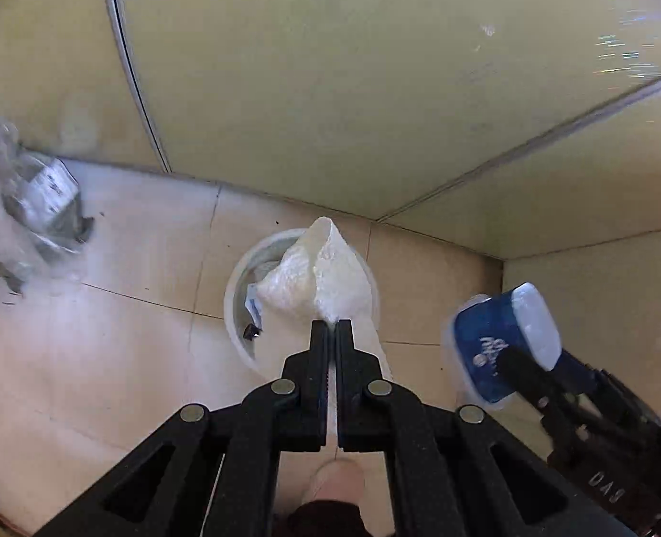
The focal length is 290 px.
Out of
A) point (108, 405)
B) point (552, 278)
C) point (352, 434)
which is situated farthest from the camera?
point (552, 278)

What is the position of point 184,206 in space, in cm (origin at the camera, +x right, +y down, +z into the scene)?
(-21.9, -9.0, 39.4)

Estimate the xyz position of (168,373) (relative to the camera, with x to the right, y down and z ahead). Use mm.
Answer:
(-241, 159, 370)

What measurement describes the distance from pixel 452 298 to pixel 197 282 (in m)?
0.457

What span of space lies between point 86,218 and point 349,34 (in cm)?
45.7

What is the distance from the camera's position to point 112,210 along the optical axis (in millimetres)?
356

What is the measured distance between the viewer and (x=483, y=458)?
50mm

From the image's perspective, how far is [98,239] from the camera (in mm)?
346

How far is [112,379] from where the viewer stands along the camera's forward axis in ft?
1.098

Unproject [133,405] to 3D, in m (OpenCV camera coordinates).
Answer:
(-0.305, 0.216, 0.342)

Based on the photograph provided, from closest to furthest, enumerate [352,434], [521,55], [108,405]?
[352,434]
[521,55]
[108,405]

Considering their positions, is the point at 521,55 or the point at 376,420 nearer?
the point at 376,420

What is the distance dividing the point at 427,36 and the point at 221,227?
375 mm

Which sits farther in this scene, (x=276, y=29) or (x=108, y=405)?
(x=108, y=405)

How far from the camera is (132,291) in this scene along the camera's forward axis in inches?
14.22

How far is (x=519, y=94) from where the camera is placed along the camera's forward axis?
127mm

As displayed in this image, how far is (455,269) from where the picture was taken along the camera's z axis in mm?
548

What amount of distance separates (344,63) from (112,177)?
41.5cm

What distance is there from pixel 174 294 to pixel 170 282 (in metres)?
0.017

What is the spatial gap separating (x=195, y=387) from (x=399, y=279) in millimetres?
378

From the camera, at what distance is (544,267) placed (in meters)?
0.460

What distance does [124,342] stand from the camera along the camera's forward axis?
35.1 centimetres

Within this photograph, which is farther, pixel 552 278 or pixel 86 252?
pixel 552 278
